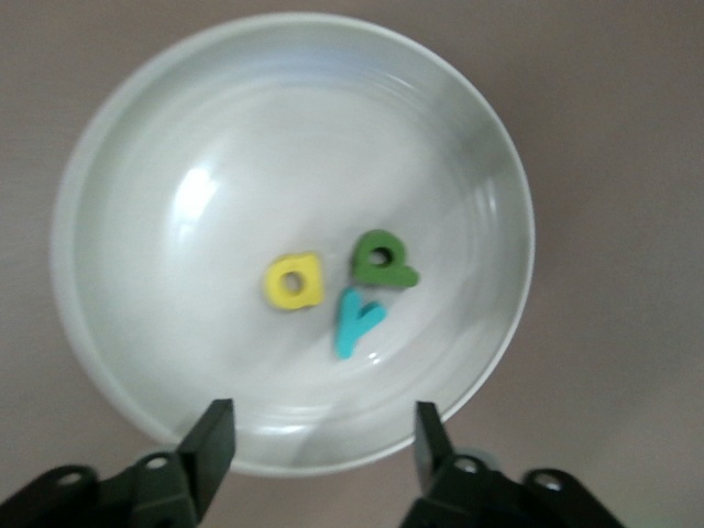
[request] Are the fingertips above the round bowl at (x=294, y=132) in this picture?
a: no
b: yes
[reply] a: no
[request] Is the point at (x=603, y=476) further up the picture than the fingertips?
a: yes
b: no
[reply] b: no
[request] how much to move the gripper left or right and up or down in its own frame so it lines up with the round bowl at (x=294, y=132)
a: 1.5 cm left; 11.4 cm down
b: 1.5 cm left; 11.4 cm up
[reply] b: 1.5 cm left; 11.4 cm up
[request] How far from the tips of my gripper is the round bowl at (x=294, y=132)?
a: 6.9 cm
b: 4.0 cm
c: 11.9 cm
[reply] c: 11.9 cm
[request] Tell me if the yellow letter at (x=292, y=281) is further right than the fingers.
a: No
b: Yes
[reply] a: No
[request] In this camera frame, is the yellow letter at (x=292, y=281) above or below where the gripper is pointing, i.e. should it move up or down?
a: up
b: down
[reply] a: up
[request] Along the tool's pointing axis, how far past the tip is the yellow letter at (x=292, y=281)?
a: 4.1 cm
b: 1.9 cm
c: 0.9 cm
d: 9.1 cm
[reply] a: 4.1 cm
